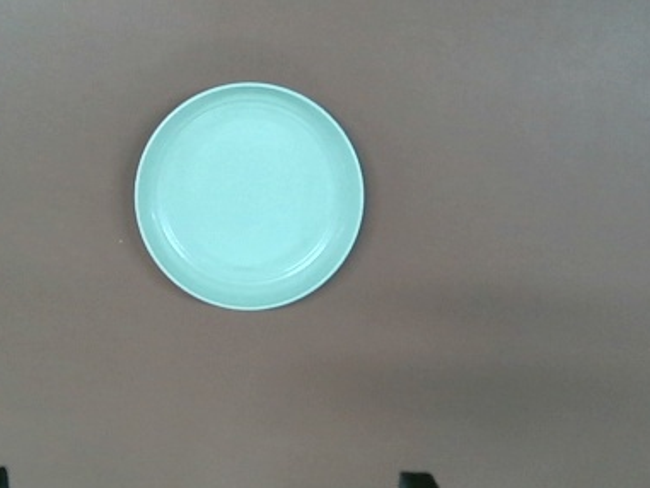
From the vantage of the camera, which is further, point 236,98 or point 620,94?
point 620,94

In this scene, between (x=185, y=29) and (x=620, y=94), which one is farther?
(x=620, y=94)

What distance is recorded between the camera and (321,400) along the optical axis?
638 mm

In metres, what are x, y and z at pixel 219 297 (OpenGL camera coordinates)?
(-0.096, -0.049, -0.590)

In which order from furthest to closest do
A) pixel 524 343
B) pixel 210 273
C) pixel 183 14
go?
1. pixel 524 343
2. pixel 210 273
3. pixel 183 14

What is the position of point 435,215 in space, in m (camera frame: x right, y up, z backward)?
(0.099, 0.025, -0.614)

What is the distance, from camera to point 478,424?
0.66 m

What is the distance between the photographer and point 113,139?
569mm

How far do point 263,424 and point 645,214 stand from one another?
405 millimetres

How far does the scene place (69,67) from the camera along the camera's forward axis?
0.55 meters

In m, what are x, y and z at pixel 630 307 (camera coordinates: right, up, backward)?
(0.285, -0.060, -0.652)

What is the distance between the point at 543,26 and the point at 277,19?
0.23 meters

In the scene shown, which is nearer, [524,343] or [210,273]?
[210,273]

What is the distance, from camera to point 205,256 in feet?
1.95

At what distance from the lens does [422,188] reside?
1.993ft

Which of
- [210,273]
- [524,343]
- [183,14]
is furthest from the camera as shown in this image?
[524,343]

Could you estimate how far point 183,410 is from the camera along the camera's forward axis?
24.66 inches

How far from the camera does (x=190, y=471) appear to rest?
2.097 feet

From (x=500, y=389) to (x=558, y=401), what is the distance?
0.06 metres

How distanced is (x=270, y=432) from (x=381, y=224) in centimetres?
22.8

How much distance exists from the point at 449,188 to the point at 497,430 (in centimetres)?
24.5

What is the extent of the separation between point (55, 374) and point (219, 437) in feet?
0.56

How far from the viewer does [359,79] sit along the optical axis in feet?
1.91
